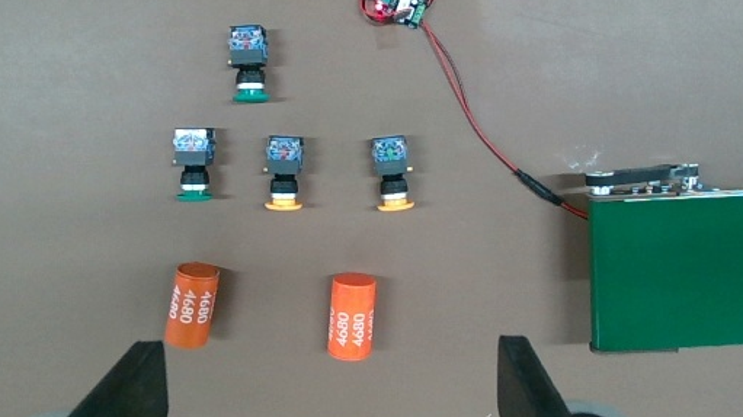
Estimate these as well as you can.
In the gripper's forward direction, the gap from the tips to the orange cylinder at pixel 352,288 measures 0.407 m.
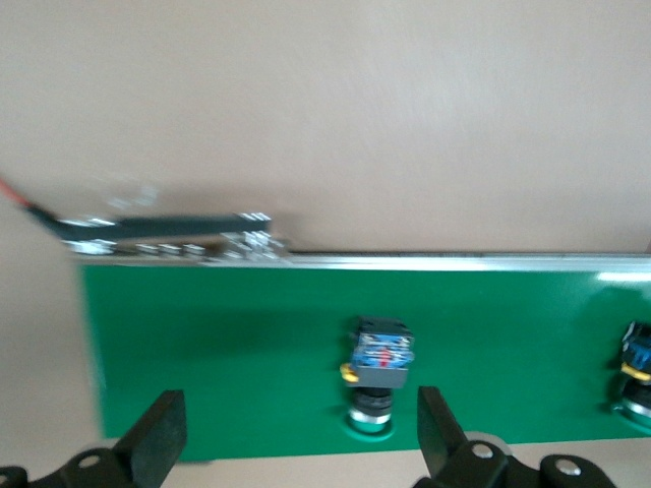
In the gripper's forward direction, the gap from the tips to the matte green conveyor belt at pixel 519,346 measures 0.126 m.
